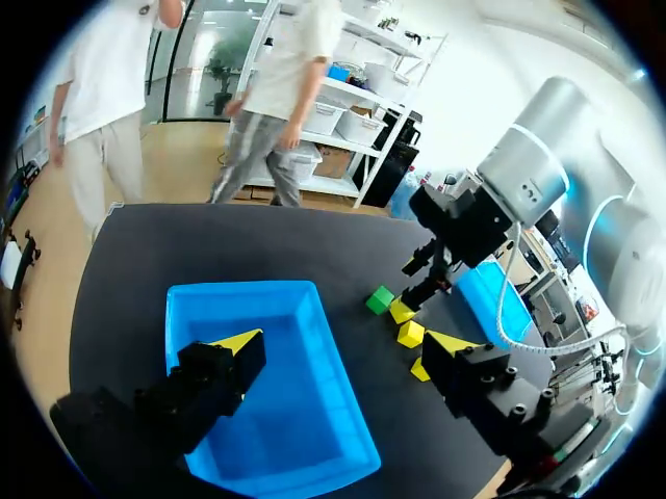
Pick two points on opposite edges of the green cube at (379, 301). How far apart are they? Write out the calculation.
Physical span ≈ 4.2 cm
Opposite edges: (371, 310), (390, 291)
Span in the image = √((390 - 371)² + (310 - 291)²) = 27 px
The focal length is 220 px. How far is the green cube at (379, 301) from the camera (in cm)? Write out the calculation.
Distance = focal length × physical span / span in the image = 220 × 4.2 / 27 = 34.2 cm
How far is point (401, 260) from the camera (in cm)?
47.0
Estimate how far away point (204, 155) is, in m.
1.587
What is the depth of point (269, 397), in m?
0.203
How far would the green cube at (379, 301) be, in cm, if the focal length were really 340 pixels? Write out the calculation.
Distance = focal length × physical span / span in the image = 340 × 4.2 / 27 = 52.9 cm
